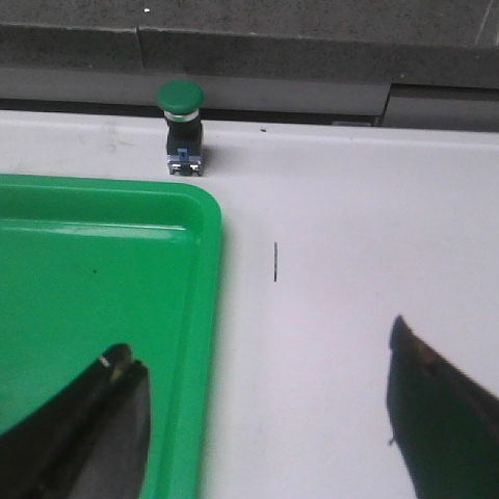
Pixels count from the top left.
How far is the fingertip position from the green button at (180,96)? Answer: roughly 328mm
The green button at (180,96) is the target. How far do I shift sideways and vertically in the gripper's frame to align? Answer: 64mm left / 33mm up
